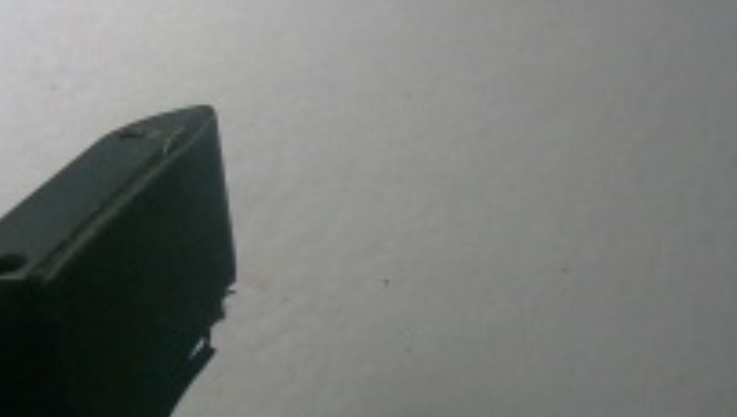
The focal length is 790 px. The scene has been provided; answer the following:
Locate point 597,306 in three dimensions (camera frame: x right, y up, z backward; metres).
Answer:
(0.035, -0.015, -0.119)

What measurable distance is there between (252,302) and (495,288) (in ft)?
0.12

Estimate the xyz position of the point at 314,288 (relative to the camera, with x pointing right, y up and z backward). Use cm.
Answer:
(-0.8, -1.2, -12.7)

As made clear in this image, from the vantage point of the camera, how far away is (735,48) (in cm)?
13.6

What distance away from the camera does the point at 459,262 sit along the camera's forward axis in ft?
0.41

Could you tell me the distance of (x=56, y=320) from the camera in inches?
2.64

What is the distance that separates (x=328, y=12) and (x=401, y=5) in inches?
0.54

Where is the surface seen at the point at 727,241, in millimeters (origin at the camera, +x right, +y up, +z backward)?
(58, -6, -120)

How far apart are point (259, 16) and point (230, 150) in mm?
29

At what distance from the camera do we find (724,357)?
0.11 meters

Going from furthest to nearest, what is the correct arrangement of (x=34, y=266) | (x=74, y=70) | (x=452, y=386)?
(x=74, y=70) > (x=452, y=386) > (x=34, y=266)

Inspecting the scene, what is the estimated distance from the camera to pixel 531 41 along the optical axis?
0.466 ft

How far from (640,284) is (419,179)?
4.0cm

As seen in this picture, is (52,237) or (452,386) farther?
(452,386)

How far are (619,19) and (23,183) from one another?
108mm

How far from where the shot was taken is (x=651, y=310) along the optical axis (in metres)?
0.12

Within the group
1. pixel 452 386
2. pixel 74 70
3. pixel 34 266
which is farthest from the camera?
pixel 74 70

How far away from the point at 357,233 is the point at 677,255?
0.168 feet

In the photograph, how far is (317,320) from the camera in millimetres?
125

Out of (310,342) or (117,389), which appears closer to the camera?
(117,389)

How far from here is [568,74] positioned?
138mm

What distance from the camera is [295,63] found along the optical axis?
147 mm

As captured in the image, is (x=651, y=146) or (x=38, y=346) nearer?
(x=38, y=346)
